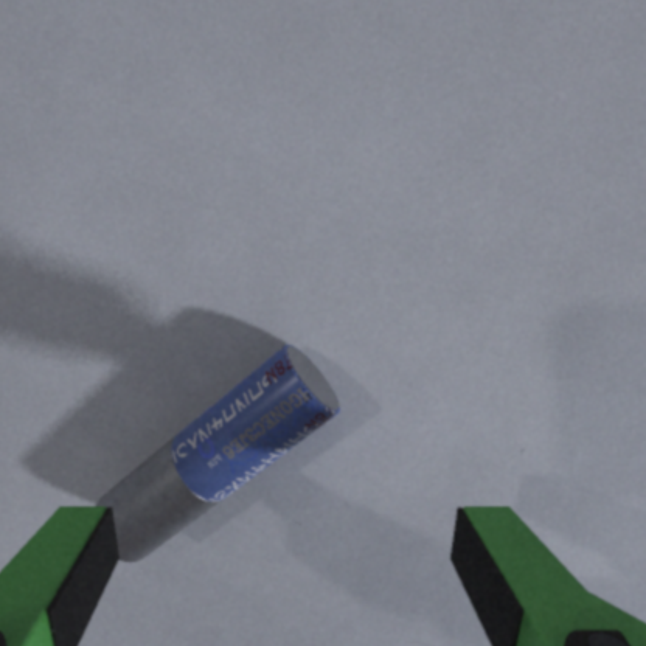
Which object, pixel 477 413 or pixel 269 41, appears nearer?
pixel 269 41

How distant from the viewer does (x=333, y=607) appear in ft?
0.426

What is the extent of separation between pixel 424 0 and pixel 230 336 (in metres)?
0.087

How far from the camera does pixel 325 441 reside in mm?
115

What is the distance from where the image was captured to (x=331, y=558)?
4.92 inches

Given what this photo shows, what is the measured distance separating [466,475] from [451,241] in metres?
0.065

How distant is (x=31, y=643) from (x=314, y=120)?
10.5cm

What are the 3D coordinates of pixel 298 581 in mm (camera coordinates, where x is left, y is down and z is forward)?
(8, 82, 127)

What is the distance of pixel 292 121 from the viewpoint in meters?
0.095

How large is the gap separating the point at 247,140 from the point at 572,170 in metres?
0.074

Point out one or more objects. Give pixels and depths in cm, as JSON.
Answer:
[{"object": "battery", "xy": [219, 451], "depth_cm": 9.3}]

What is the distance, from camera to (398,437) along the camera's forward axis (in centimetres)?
11.5

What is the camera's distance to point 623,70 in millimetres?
94

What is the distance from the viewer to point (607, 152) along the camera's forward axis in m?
0.098

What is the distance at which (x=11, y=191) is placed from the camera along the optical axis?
9.7 centimetres

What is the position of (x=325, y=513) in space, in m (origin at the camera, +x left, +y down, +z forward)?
(0.000, 0.057, 0.121)
